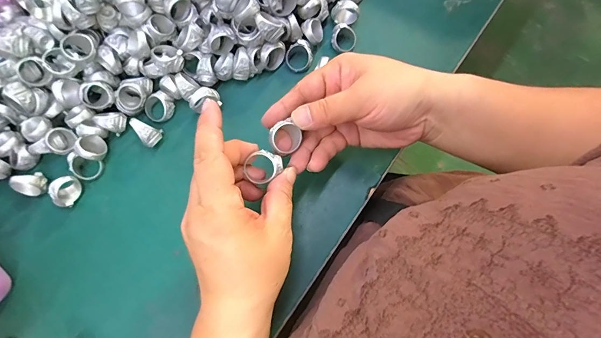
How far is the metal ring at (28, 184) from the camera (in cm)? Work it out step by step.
Opposite edges: (9, 185), (47, 179)
Actual span ≈ 3.5 cm
Span in pixels = √((47 - 9)² + (185 - 179)²) = 38 px
Focal length ≈ 330 px
Depth = focal length · actual span / span in pixels = 330 · 3.5 / 38 = 30.4 cm
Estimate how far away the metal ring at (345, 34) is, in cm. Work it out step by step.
Opposite edges: (343, 23), (343, 52)
Actual span ≈ 2.9 cm
Span in pixels = 52 - 23 = 29 px
Depth = focal length · actual span / span in pixels = 330 · 2.9 / 29 = 33.0 cm
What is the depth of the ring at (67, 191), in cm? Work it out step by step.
Opposite edges: (47, 191), (82, 191)
Actual span ≈ 3.1 cm
Span in pixels = 82 - 47 = 35 px
Depth = focal length · actual span / span in pixels = 330 · 3.1 / 35 = 29.2 cm
